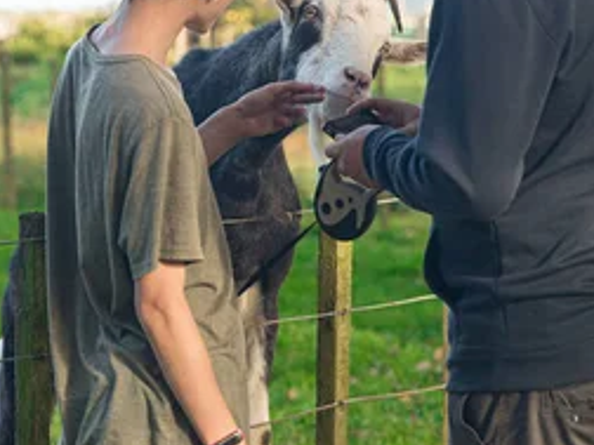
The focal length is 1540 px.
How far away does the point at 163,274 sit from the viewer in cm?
266

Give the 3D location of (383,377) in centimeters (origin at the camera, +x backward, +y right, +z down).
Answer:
(-861, 47, 86)

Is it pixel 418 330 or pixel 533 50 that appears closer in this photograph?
pixel 533 50

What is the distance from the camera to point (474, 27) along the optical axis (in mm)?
2544

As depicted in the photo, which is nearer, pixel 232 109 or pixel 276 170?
pixel 232 109

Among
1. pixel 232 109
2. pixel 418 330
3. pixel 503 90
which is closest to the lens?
pixel 503 90

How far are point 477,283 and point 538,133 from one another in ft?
0.98

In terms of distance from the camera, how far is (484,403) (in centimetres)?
283

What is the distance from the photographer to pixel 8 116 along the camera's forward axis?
16.1m

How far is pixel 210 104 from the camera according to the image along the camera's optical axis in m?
5.15

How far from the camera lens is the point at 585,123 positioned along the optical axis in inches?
106

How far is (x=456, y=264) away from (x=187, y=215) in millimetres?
520

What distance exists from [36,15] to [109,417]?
28.5 meters

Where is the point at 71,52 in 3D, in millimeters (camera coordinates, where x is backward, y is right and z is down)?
(-2850, -422, -318)

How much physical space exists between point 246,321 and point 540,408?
7.09 ft

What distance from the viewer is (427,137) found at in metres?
2.60

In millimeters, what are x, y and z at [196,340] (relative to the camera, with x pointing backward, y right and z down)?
(-2700, -176, 206)

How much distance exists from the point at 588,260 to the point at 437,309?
25.6ft

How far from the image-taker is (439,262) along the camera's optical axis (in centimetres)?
289

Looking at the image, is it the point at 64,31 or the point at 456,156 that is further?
the point at 64,31

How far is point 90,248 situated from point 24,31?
2837 centimetres

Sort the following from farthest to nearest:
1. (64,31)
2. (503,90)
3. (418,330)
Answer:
(64,31) > (418,330) > (503,90)

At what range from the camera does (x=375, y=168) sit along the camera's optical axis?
2831mm
